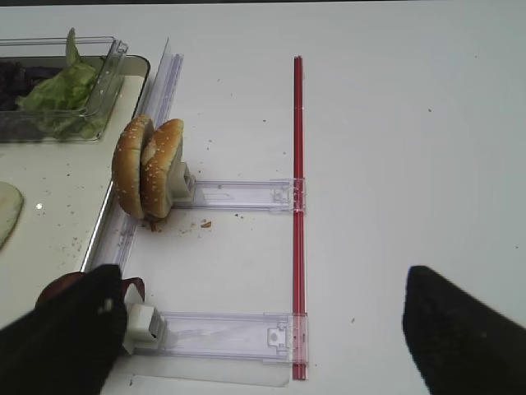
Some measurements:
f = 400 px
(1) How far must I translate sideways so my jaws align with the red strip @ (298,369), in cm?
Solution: right 2.7 cm
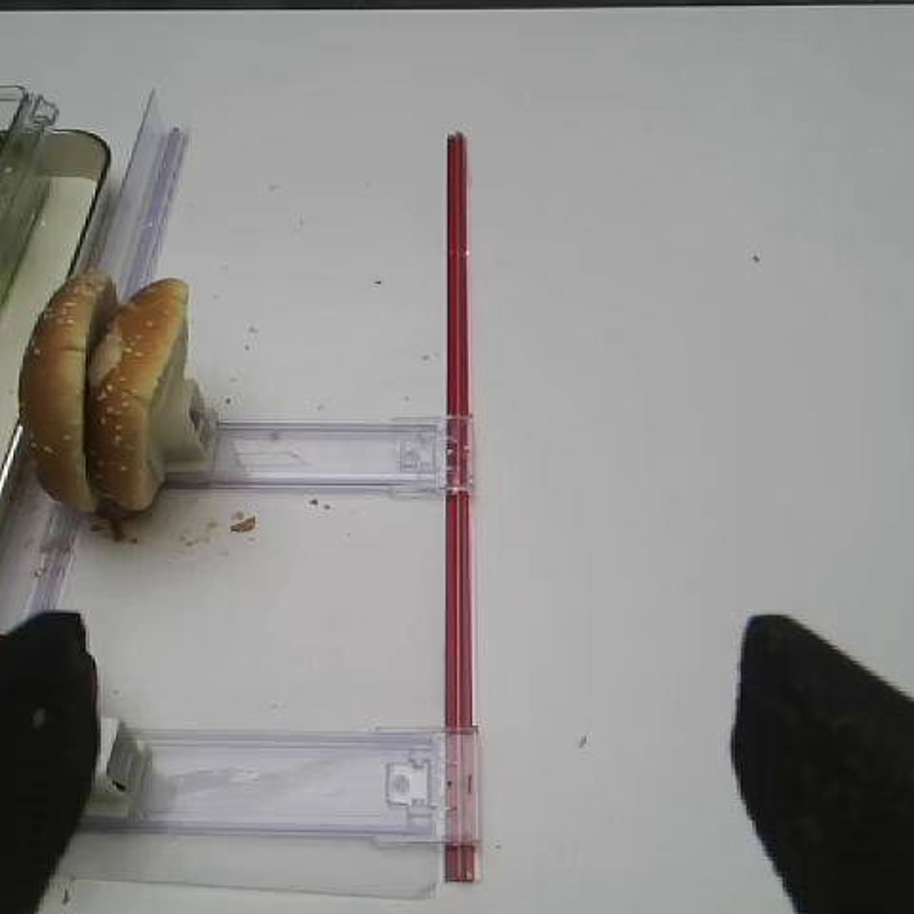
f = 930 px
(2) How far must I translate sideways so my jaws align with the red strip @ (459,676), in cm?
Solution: right 1.8 cm
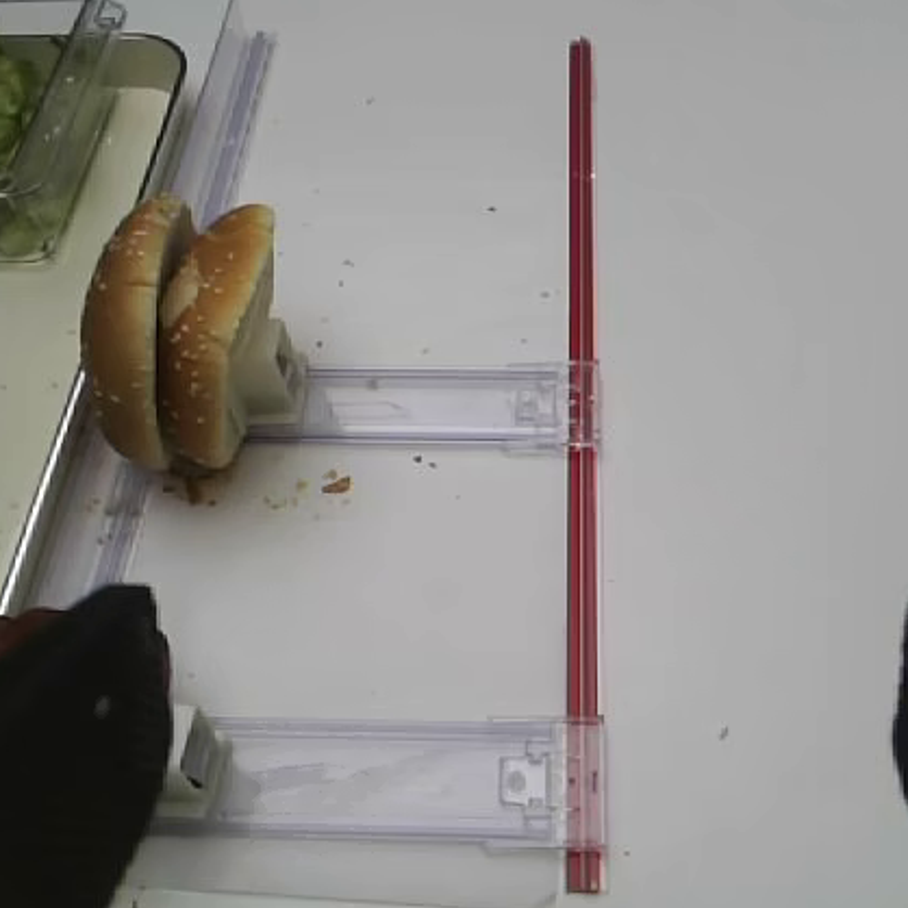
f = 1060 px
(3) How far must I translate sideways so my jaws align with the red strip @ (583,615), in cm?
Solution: right 1.8 cm
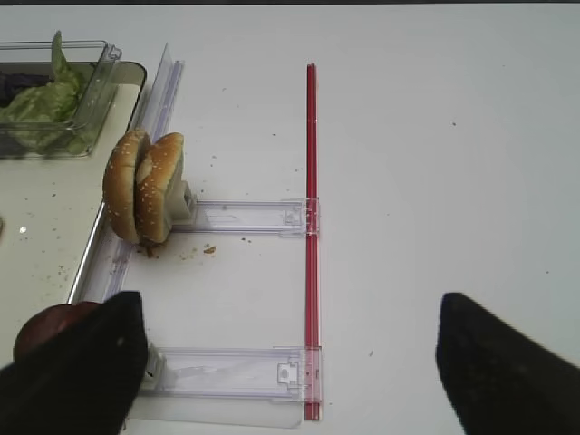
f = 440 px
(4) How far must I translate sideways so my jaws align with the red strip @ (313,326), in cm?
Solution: right 1.7 cm
